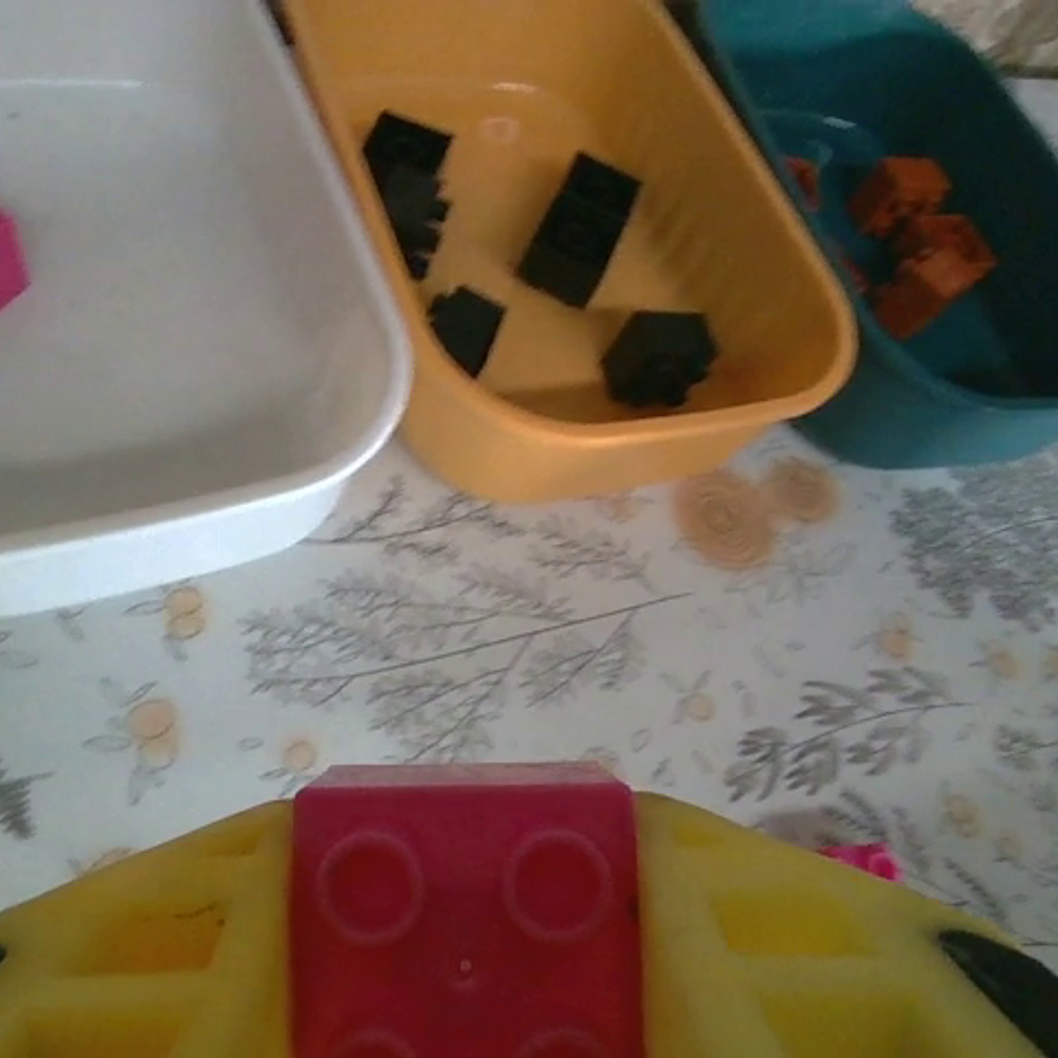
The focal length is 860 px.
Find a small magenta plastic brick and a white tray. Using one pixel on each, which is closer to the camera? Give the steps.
Small magenta plastic brick: pixel (468, 920), depth ≈ 7.6 cm
White tray: pixel (159, 419), depth ≈ 28.2 cm
Depths: 7.6 < 28.2
Closer: small magenta plastic brick
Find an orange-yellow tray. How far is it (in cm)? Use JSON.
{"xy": [536, 82], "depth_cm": 40.1}
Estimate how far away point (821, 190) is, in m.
0.441
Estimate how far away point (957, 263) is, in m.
0.384
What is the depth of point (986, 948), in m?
0.061
